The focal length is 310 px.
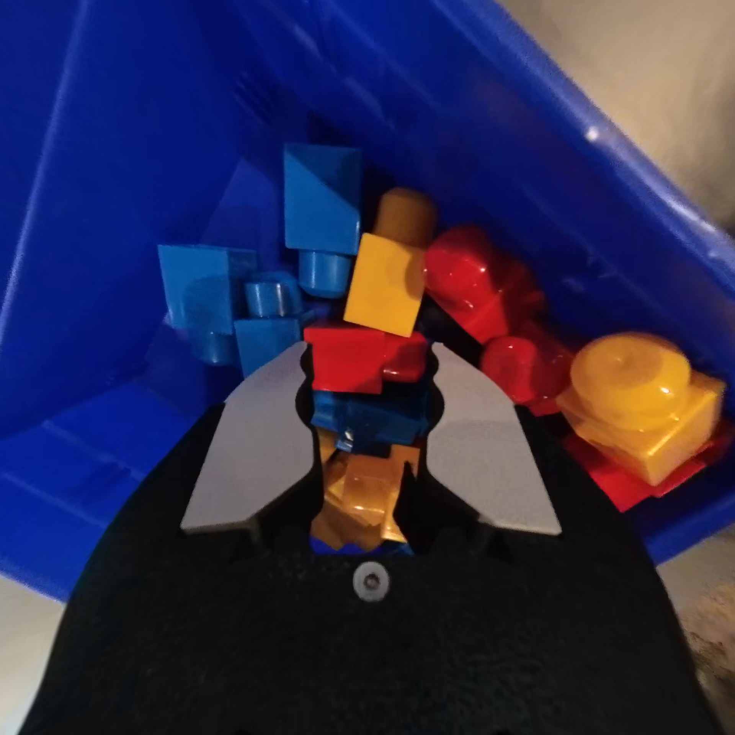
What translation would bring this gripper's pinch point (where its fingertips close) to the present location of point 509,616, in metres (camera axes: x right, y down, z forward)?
(0.020, 0.046, -0.098)

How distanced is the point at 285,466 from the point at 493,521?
47 millimetres

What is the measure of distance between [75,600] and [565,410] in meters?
0.142

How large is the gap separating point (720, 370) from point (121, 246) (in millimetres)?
209

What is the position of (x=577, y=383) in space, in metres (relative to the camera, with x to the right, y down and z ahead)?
(0.067, 0.005, 0.098)

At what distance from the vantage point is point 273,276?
0.482 feet

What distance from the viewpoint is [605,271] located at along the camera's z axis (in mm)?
85

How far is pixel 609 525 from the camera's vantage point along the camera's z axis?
62 millimetres

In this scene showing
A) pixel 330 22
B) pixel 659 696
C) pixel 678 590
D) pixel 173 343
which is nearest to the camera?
pixel 659 696

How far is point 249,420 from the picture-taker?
0.282ft

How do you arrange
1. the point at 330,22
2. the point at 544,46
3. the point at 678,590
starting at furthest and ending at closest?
the point at 678,590, the point at 544,46, the point at 330,22

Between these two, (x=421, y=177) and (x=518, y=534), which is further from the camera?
(x=421, y=177)

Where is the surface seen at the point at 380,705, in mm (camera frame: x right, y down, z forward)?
(2, 42, 38)

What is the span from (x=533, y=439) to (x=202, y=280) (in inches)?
5.66

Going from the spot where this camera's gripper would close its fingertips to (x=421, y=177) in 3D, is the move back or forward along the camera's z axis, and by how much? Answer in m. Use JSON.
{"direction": "back", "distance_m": 0.030}

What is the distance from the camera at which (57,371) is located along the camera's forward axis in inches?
5.41

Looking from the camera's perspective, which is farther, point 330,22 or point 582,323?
point 582,323

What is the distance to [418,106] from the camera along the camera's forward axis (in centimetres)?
7.8

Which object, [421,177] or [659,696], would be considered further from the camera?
[421,177]

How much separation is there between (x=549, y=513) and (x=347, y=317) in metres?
0.103

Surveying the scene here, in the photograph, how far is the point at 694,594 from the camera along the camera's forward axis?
22.3 cm

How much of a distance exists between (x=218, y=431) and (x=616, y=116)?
200mm

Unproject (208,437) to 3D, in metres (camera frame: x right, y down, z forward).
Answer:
(-0.041, 0.018, 0.080)

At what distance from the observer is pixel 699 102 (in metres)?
0.129

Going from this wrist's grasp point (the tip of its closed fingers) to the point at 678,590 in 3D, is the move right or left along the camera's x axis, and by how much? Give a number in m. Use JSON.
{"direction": "right", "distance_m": 0.223}

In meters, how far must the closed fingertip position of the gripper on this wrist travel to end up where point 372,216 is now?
0.065

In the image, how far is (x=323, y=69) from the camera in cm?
9.5
